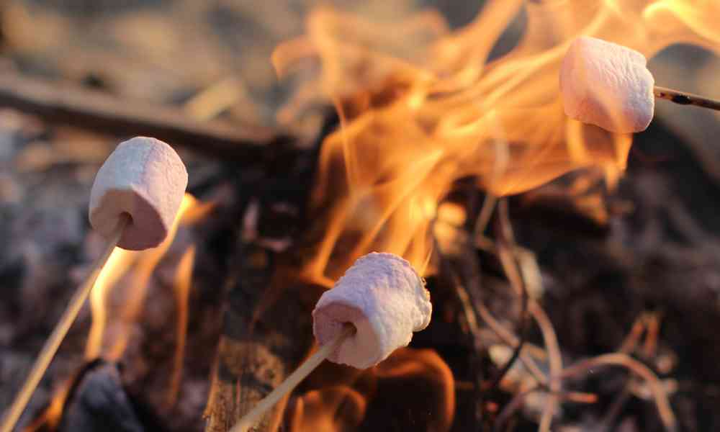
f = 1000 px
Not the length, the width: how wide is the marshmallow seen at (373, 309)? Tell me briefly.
About 2.5 cm, judging by the image.
